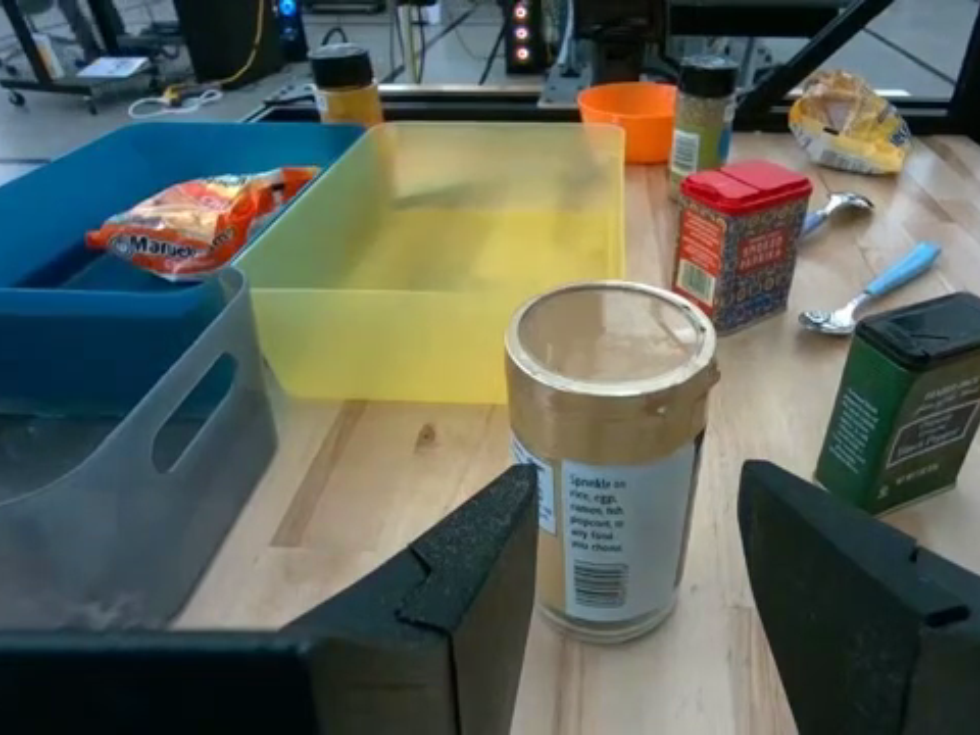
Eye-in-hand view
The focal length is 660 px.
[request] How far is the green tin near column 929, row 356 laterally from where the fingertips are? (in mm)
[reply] Should be 109 mm right.
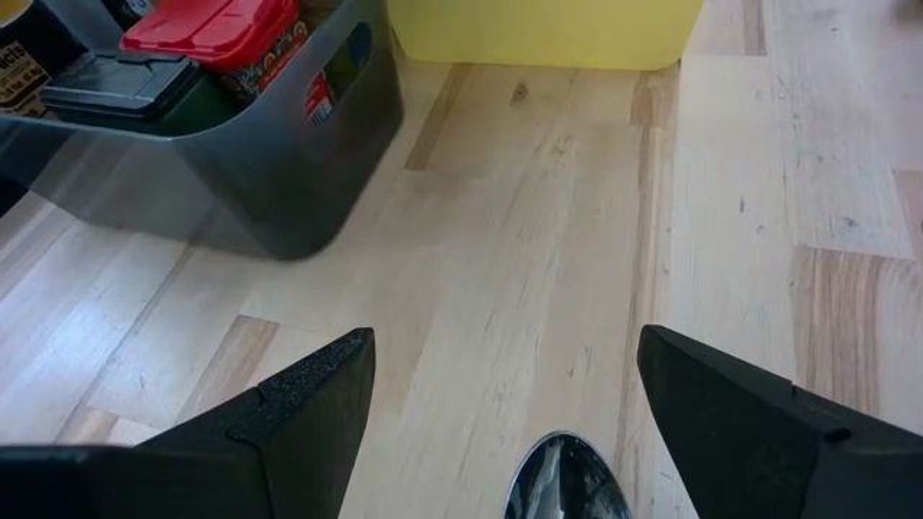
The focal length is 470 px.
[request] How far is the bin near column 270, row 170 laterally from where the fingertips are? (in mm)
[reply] Should be 86 mm left.
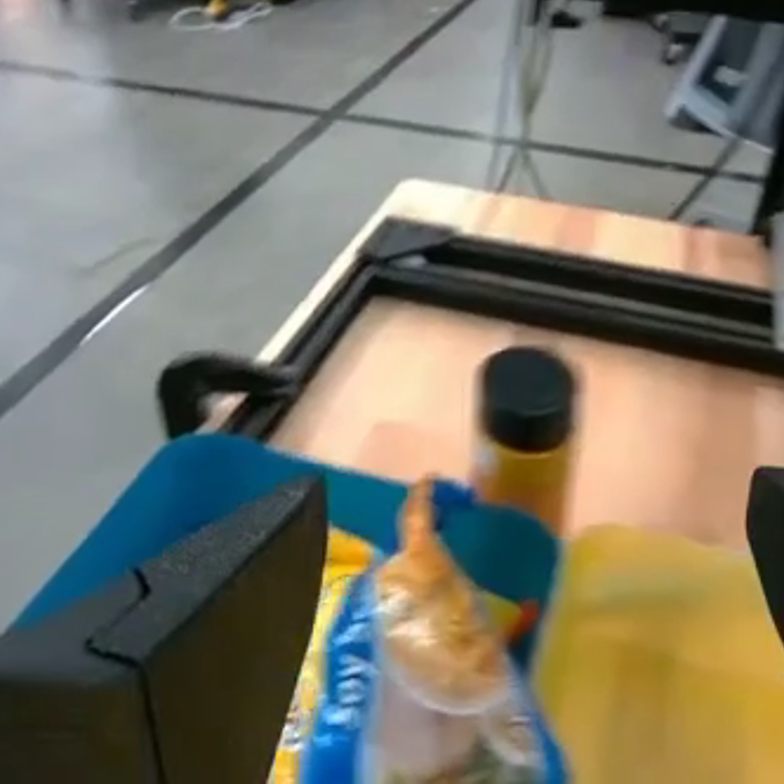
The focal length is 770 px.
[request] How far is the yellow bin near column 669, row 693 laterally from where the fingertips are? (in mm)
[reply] Should be 76 mm right.
